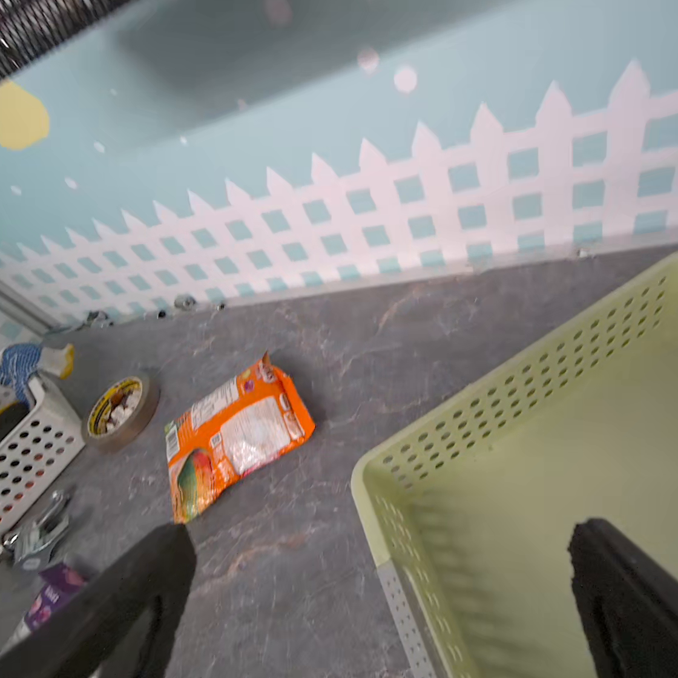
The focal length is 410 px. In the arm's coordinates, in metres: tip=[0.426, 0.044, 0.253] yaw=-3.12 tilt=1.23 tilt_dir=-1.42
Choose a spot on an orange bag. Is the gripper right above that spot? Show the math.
Orange bag: pixel (250, 422)
Spot straight below the gripper: (510, 664)
Gap right in the picture ≈ -0.219 m
Gap up in the picture ≈ 0.184 m
Picture right, in the arm's axes = (cos(yaw), sin(yaw)) = (cos(-3.12), sin(-3.12)) = (-1.000, -0.022)
Picture up, in the arm's axes = (-sin(yaw), cos(yaw)) = (0.022, -1.000)
Move = gap right × picture right + gap up × picture up = -0.219 × (-1.000, -0.022) + 0.184 × (0.022, -1.000) = (0.223, -0.179) m
Target = tip + move = (0.426, 0.044) + (0.223, -0.179) = (0.649, -0.135) m
Distance to move = √(0.223² + (-0.179)²) = 0.286 m
Lined up (within 0.02 m)? 0.286 ≥ 0.02, so no
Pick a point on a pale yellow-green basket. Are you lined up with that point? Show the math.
Pale yellow-green basket: pixel (653, 422)
Spot straight below the gripper: (510, 664)
Gap right in the picture ≈ 0.136 m
Gap up in the picture ≈ 0.136 m
Picture right, in the arm's axes = (cos(yaw), sin(yaw)) = (cos(-3.12), sin(-3.12)) = (-1.000, -0.022)
Picture up, in the arm's axes = (-sin(yaw), cos(yaw)) = (0.022, -1.000)
Move = gap right × picture right + gap up × picture up = 0.136 × (-1.000, -0.022) + 0.136 × (0.022, -1.000) = (-0.133, -0.139) m
Target = tip + move = (0.426, 0.044) + (-0.133, -0.139) = (0.293, -0.095) m
Distance to move = √((-0.133)² + (-0.139)²) = 0.192 m
Lined up (within 0.02 m)? 0.192 ≥ 0.02, so no
